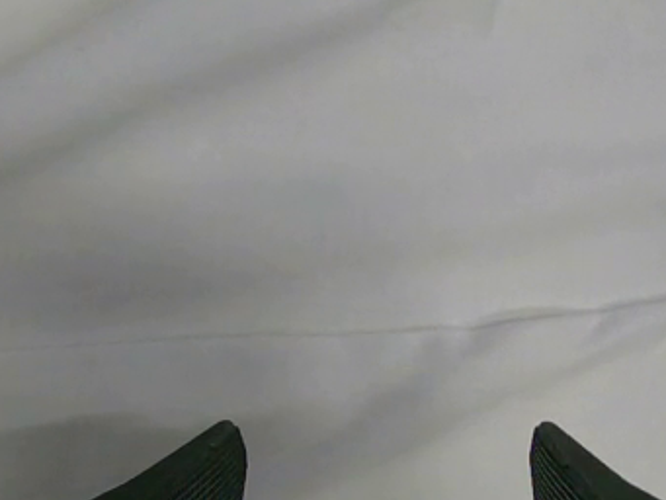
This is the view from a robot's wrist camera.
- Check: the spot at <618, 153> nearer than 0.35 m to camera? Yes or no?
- yes
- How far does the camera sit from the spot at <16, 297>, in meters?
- 0.169 m
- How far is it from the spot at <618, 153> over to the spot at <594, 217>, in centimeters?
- 2.3 cm
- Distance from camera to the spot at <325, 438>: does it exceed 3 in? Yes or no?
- yes
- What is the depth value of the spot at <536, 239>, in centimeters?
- 22.4 cm
